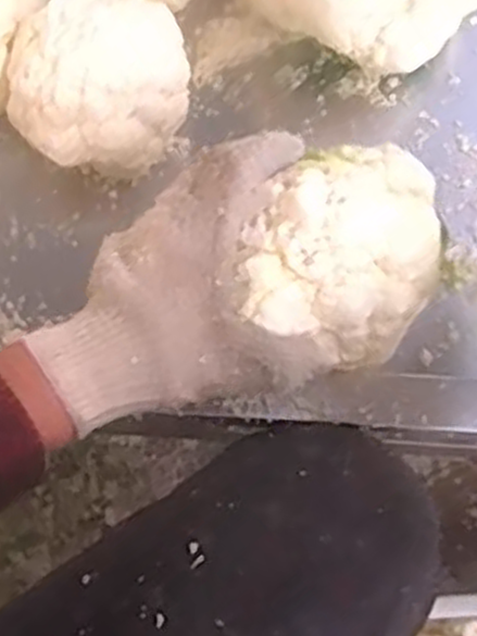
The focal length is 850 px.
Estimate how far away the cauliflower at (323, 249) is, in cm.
44.8
